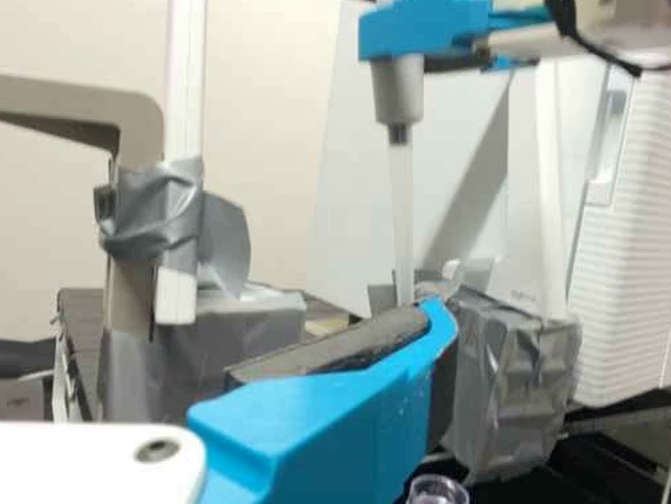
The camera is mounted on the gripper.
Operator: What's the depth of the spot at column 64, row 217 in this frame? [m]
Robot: 1.057 m
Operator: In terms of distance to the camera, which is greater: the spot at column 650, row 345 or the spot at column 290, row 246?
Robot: The spot at column 290, row 246
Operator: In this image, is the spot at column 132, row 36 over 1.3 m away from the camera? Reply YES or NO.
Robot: NO
